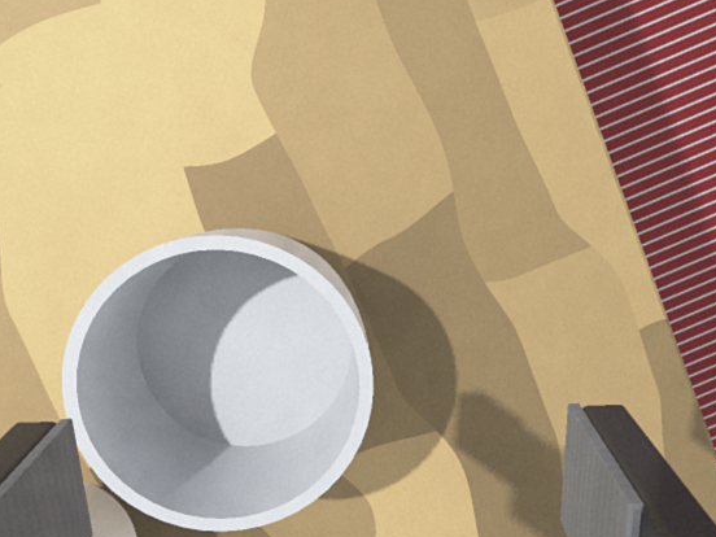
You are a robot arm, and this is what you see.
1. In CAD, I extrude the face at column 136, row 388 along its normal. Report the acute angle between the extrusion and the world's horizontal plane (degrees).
5 deg.
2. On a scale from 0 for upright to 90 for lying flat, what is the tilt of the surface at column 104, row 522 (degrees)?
6 deg.
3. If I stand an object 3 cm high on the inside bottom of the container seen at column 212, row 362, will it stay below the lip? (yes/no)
Yes.
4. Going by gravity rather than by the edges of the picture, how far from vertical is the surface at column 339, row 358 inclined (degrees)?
90 deg.
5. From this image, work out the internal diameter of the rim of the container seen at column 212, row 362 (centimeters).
9 cm.
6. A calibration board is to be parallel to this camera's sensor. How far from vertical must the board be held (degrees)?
81 deg.
